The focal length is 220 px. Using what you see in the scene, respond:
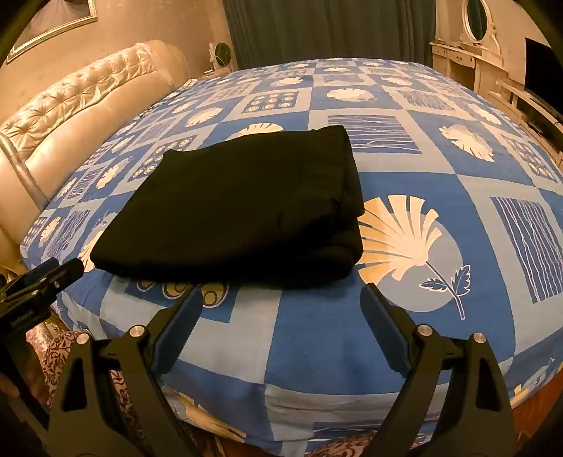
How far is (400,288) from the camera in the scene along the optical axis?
16.1cm

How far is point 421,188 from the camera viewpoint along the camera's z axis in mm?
229

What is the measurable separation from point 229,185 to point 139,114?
1.37 meters

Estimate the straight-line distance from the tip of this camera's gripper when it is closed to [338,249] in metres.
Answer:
0.05

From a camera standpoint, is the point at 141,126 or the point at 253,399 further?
the point at 141,126

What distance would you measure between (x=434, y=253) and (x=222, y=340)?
0.686 ft

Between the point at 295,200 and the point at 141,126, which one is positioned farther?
the point at 141,126

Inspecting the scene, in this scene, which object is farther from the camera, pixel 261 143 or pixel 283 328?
pixel 261 143

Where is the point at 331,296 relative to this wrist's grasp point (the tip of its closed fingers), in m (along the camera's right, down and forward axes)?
(0.039, 0.020, 0.040)

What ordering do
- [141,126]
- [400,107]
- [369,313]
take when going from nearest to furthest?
[369,313] < [400,107] < [141,126]

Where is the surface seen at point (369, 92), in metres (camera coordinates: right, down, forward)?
(0.247, -0.384, 0.494)

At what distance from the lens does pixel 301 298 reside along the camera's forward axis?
0.566 ft

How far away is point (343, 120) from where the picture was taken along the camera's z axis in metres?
0.38

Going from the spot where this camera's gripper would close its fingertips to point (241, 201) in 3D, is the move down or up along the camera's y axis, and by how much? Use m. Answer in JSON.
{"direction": "up", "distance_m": 0.060}

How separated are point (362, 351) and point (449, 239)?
0.15 metres

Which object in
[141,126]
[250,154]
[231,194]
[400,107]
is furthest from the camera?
[141,126]

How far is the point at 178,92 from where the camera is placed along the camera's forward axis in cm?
118.6

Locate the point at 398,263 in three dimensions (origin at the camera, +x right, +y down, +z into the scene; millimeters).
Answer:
(106, 32, 178)

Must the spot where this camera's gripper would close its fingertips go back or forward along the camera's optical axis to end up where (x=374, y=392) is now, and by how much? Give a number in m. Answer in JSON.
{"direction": "back", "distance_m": 0.020}

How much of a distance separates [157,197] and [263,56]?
9.315 feet

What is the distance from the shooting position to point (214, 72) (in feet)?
5.30

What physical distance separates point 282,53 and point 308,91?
2298 mm

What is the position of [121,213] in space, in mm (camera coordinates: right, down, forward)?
(-220, -20, 239)

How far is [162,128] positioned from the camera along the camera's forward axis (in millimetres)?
639

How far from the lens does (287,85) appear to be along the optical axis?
0.65 metres

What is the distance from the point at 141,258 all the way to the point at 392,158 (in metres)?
0.33

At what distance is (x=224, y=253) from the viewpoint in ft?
0.52
